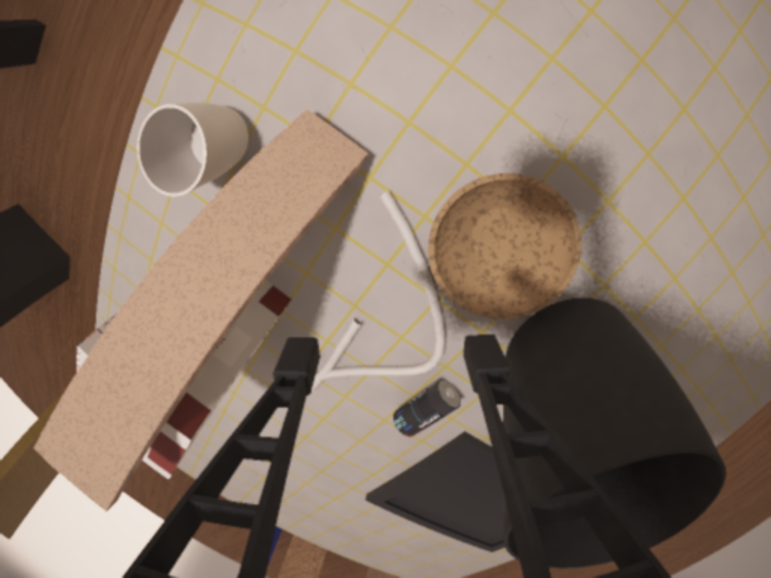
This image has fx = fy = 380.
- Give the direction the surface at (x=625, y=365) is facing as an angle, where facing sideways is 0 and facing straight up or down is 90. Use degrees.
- approx. 3°
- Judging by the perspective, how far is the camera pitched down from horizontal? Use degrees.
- approx. 60°
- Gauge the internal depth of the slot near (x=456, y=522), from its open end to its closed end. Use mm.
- approx. 4 mm
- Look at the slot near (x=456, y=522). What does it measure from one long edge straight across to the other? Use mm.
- approx. 46 mm
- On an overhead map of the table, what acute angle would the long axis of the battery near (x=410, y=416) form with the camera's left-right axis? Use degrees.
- approx. 50°
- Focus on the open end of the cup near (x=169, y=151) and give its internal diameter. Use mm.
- approx. 49 mm
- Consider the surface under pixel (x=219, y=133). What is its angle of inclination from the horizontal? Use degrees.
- approx. 88°
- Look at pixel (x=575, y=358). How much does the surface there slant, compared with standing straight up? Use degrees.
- approx. 4°
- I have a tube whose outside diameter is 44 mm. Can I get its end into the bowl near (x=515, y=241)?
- yes
